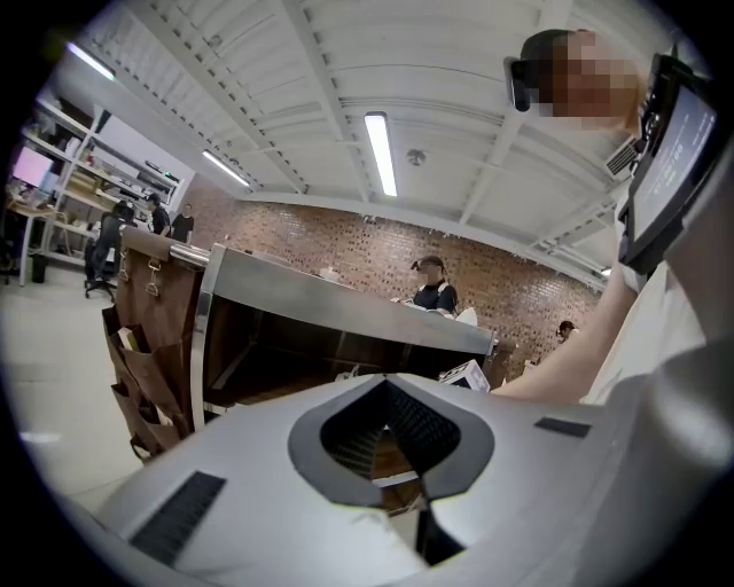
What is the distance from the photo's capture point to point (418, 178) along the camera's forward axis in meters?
2.179

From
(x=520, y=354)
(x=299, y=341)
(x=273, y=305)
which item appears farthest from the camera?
(x=520, y=354)

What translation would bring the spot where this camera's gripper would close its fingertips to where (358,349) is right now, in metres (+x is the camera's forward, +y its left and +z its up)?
(0.635, 0.071, -0.210)

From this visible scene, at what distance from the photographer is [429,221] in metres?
2.644

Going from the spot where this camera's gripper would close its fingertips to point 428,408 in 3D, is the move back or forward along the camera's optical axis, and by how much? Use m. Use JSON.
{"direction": "back", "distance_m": 0.046}

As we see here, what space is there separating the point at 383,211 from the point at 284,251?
1.900m

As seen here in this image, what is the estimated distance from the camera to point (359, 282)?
2.659m

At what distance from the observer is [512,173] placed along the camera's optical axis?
133.7 centimetres

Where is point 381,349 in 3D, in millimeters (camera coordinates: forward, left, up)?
(788, -41, -278)

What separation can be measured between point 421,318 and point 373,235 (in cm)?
258.1

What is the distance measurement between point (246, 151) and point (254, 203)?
55.63 inches

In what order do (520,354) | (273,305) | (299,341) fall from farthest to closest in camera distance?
(520,354) → (299,341) → (273,305)

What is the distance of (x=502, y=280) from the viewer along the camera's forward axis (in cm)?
233.3

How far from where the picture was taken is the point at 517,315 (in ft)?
7.257

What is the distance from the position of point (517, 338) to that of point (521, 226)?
70.44 inches

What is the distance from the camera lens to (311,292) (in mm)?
279

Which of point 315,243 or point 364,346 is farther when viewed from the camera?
point 315,243

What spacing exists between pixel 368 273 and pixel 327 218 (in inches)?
51.51

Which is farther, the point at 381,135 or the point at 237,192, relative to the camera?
the point at 237,192

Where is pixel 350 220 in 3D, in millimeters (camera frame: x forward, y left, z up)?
(2860, 384, 1205)

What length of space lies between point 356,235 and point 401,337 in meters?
2.667

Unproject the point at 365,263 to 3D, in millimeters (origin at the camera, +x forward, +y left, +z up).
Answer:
(2699, 114, 427)

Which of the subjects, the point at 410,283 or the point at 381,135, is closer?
the point at 381,135

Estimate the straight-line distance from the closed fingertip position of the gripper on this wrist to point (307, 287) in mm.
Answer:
210

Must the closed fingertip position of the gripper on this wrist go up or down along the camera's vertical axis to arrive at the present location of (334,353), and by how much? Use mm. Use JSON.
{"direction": "down", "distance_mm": 219}

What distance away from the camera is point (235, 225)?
10.718ft

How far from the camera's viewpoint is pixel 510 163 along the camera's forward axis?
1.295 metres
